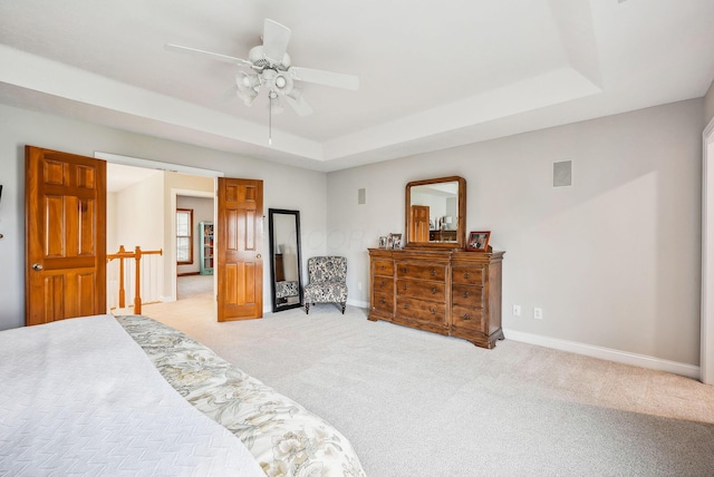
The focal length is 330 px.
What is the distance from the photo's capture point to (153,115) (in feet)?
11.0

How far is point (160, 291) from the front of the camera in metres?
6.29

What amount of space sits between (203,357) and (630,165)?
3.93 m

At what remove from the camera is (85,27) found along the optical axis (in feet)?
7.61

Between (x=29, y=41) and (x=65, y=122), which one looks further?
(x=65, y=122)

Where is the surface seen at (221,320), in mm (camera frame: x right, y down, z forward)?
(-1891, 1144, 4559)

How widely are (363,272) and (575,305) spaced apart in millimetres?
3036

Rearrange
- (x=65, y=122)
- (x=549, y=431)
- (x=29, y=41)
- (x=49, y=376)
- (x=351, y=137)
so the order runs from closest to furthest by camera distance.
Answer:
(x=49, y=376), (x=549, y=431), (x=29, y=41), (x=65, y=122), (x=351, y=137)

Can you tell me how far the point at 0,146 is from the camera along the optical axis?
10.00 feet

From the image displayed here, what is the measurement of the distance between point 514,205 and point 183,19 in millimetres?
3642

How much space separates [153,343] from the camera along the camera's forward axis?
5.62ft

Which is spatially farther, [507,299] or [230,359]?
[507,299]

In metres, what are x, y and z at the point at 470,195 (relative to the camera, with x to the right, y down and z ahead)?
(1.47, -0.56, 4.24)

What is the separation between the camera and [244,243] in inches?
187

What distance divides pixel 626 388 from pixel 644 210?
5.35ft

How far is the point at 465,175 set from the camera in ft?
14.1

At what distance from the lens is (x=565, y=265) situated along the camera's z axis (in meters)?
3.53

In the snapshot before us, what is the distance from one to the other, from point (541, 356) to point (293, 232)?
395 cm

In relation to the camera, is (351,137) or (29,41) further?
(351,137)

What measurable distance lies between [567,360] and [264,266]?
4140 mm

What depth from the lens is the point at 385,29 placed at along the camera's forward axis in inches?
91.7

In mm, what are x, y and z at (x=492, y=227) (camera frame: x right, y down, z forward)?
(1680, -131, 4051)

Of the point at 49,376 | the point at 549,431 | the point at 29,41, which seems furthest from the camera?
the point at 29,41
